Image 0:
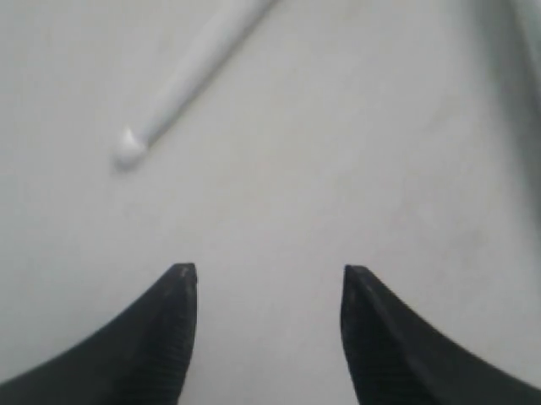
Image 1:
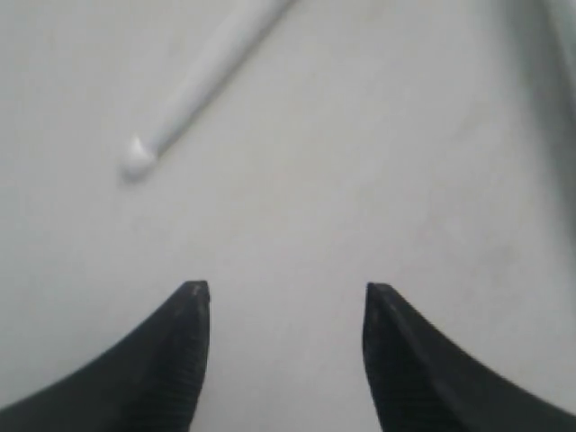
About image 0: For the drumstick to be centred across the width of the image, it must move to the right.
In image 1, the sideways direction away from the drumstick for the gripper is right.
